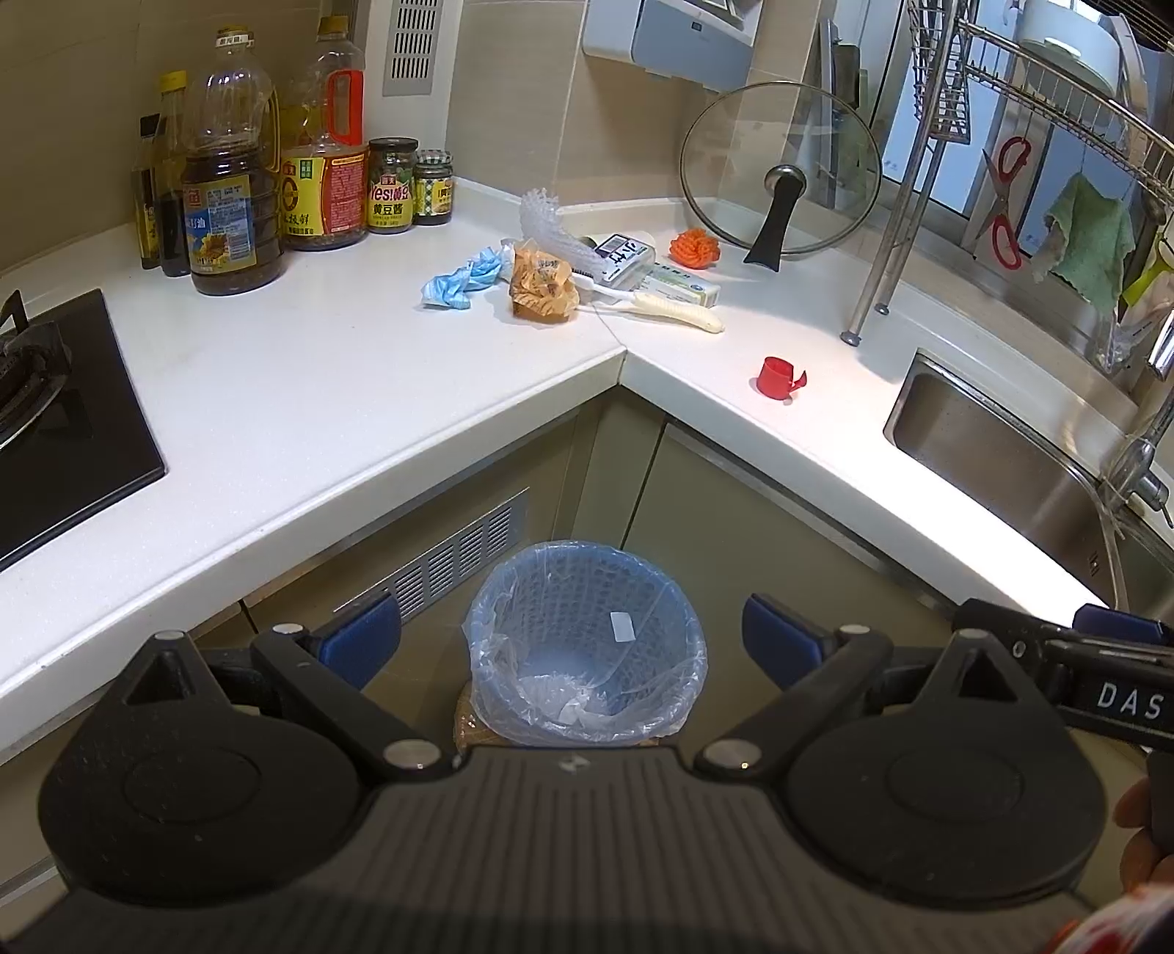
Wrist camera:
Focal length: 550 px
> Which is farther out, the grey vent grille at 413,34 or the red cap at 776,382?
the grey vent grille
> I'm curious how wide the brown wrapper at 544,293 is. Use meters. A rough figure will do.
around 0.06 m
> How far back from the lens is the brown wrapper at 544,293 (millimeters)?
around 482 mm
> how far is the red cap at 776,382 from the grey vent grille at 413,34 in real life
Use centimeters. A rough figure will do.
around 64 cm
